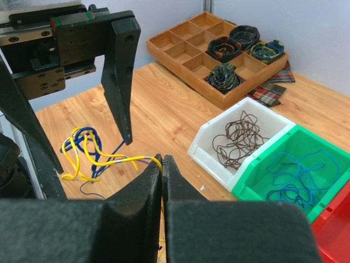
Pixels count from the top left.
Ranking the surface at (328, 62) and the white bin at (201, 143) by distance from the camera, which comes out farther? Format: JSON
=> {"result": "surface at (328, 62)"}
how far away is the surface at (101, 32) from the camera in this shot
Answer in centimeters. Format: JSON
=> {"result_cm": 17.9}
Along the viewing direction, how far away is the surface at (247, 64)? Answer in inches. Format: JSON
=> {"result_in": 27.1}
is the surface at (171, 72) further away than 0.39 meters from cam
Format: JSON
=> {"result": true}
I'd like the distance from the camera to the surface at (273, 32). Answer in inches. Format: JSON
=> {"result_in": 27.9}
